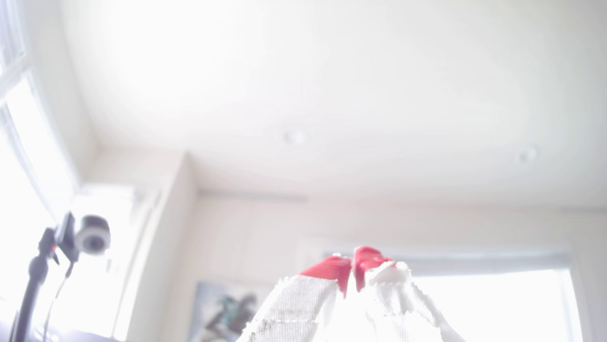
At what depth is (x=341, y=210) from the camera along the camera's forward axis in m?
1.312

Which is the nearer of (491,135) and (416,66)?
(416,66)

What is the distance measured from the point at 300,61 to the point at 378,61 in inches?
7.85

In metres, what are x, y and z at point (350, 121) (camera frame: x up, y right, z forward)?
(0.159, 0.088, 1.081)

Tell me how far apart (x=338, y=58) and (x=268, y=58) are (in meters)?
0.178

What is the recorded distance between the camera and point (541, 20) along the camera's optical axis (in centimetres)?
78.8

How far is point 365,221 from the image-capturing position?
1.290 meters

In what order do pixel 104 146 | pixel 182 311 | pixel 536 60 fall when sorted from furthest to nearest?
pixel 104 146, pixel 182 311, pixel 536 60

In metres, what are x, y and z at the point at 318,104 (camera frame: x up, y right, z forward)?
(0.203, -0.002, 1.045)

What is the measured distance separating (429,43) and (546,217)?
0.910 meters

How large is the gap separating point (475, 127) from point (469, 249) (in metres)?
0.428

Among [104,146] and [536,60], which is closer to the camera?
[536,60]

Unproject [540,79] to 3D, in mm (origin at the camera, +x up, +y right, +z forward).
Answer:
(286, 635, 915)

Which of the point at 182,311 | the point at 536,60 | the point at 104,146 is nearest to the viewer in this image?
the point at 536,60

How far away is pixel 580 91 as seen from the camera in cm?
91.3

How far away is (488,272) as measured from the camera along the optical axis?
46.80 inches

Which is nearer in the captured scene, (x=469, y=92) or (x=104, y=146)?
(x=469, y=92)

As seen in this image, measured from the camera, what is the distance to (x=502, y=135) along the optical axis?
3.507 feet

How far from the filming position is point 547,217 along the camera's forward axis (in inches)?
51.74

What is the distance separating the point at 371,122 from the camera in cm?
107.7

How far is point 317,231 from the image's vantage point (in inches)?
49.57

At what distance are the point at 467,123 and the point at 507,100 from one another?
0.482ft

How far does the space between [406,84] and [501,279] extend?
2.469ft
